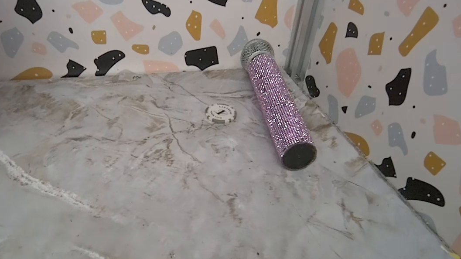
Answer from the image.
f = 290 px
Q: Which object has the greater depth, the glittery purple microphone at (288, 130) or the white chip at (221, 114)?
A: The white chip is further away.
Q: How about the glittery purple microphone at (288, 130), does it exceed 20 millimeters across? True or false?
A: true
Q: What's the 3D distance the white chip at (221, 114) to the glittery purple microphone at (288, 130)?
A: The distance is about 10.2 centimeters.
